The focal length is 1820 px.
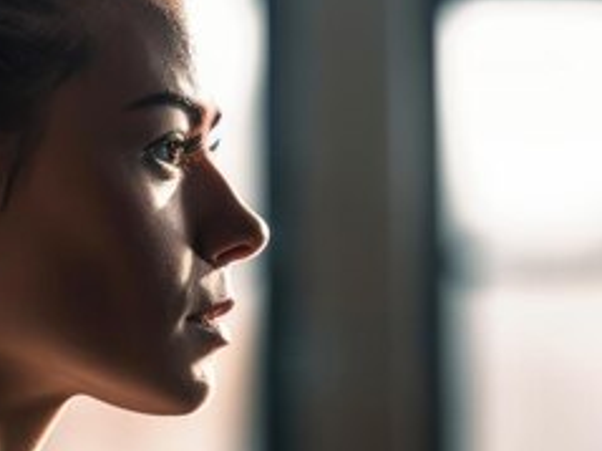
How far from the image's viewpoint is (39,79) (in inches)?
30.8

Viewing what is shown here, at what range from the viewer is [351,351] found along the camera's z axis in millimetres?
3823

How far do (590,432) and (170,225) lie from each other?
323 centimetres

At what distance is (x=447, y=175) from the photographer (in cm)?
388

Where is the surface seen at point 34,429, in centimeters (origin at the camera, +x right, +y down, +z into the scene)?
(-12, 9, 83)

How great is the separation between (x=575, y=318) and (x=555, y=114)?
1.45 ft

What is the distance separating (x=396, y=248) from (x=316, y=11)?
1.73ft

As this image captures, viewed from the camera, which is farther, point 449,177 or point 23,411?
point 449,177

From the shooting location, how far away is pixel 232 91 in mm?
3821

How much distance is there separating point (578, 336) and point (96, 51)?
3251 millimetres

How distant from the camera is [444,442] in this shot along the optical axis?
3.84 m

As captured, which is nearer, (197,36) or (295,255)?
(197,36)

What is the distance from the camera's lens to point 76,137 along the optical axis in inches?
31.0

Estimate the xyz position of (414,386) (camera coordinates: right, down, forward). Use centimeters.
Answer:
(24, 34, 383)

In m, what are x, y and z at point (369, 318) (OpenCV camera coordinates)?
(0.14, 0.20, 3.83)

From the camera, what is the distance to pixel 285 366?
383 cm

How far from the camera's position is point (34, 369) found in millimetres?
797

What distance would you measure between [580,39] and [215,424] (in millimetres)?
1119

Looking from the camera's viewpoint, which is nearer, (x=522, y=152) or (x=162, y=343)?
(x=162, y=343)

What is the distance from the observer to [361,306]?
12.6 ft

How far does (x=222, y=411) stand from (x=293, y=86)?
703mm
